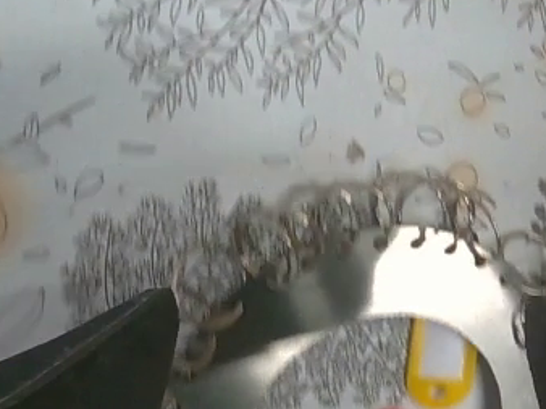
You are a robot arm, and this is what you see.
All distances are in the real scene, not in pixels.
Query: Can you measure pixel (483, 406) to pixel (525, 75)?
Result: about 11.3cm
Query: Can you tell how far pixel (483, 406) is from the camera?
Result: about 21.1cm
Query: Give me the depth of pixel (110, 31).
Result: about 16.4cm
Query: How far away from the viewer does pixel (28, 126) sit?
Result: about 16.3cm
Query: At what distance from the camera does pixel (411, 390) appear?
Result: about 20.3cm
Query: Can you tell if pixel (525, 75) is more than 9cm away from the camera? Return a boolean.
Result: true
Query: How far is pixel (96, 33) from where the picture was taken?
Result: about 16.3cm
Query: What is the distance between the camera and pixel (474, 261)?
Result: about 20.0cm
